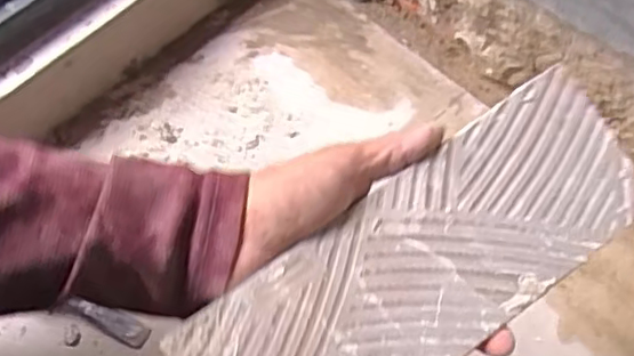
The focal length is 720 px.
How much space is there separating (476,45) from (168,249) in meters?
0.467

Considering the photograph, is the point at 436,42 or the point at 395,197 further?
the point at 436,42

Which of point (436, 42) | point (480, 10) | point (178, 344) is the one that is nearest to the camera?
point (178, 344)

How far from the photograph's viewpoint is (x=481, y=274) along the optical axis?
359 millimetres

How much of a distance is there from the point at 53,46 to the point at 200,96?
143 millimetres

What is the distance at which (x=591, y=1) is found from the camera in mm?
539

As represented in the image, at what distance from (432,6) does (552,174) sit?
0.383 metres

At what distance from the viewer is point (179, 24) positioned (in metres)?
0.732

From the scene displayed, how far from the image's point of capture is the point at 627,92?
1.959ft

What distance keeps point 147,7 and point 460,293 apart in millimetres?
459

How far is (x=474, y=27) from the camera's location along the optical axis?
2.280ft

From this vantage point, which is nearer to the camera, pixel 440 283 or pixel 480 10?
pixel 440 283

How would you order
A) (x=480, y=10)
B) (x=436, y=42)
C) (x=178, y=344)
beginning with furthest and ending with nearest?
(x=436, y=42) → (x=480, y=10) → (x=178, y=344)

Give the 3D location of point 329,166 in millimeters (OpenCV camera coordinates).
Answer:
(6, -5, 343)

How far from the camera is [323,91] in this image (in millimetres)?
717

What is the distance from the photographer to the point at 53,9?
635mm

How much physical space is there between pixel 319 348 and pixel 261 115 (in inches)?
15.81

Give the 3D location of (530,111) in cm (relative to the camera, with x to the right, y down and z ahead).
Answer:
(11.4, -3.5, 38.2)

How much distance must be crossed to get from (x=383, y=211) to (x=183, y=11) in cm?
44.2

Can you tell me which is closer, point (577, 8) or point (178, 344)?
point (178, 344)

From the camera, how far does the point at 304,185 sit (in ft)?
1.121

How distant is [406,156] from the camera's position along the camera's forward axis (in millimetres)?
360

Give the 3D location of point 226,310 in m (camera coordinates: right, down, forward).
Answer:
(-0.042, 0.063, 0.336)
